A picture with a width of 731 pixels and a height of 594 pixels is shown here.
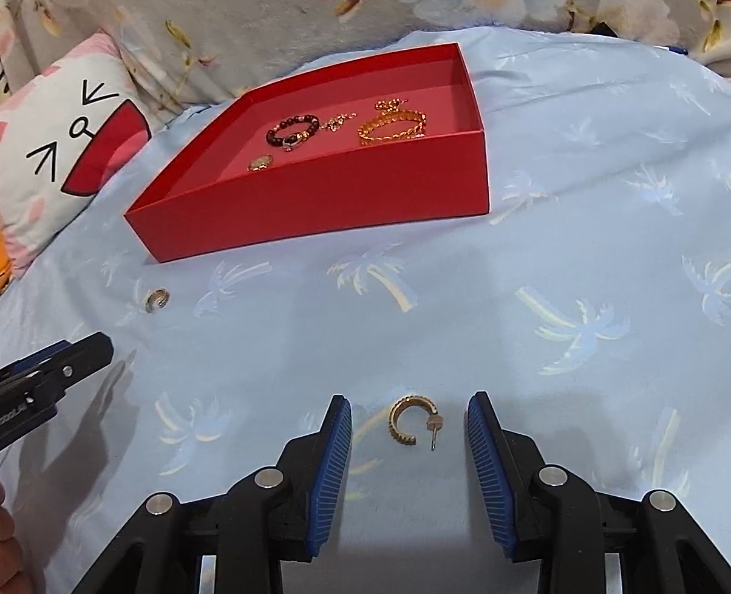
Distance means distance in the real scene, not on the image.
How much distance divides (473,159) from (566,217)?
5.8cm

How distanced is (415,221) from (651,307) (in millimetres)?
129

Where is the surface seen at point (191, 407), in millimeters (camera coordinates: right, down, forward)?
(-83, 50, 158)

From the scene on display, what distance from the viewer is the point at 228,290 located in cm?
20.9

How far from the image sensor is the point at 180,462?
0.139 metres

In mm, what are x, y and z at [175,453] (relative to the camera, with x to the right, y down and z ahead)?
(-87, 68, 143)

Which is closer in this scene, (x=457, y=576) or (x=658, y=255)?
(x=457, y=576)

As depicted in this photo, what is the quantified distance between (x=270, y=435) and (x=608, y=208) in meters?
0.201

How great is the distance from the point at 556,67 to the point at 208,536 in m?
0.430

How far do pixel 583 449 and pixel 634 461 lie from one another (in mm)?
19

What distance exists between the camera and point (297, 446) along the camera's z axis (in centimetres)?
9.5

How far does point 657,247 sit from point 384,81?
315 mm

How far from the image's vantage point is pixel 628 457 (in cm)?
9.2

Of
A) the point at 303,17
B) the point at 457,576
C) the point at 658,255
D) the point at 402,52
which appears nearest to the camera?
the point at 457,576

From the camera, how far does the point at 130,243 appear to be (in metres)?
0.310

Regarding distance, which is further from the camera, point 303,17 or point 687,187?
point 303,17

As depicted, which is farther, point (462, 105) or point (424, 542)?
point (462, 105)

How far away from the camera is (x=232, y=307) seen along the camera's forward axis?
7.77 inches

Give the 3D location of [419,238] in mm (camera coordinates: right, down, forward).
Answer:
(27, -30, 192)

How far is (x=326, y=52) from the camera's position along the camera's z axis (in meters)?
0.488

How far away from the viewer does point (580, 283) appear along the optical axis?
0.145m

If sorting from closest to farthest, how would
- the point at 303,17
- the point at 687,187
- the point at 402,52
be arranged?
the point at 687,187, the point at 402,52, the point at 303,17

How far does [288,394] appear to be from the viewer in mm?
150
